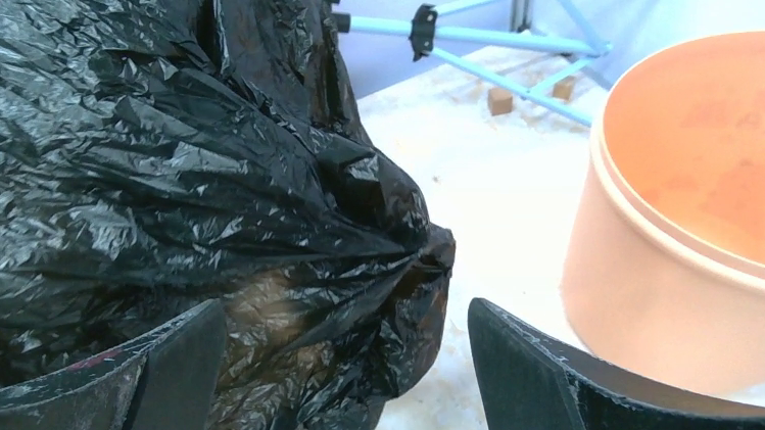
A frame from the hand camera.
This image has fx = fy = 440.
Question: After a vertical flip (top swapped with bottom), which half of the image would the part of the bin seen at (681, 296) be in, right or left?
Answer: right

Question: After a top-bottom mirror of this image, would the part of the bag seen at (149, 174) sit in the right or left half?
Answer: left

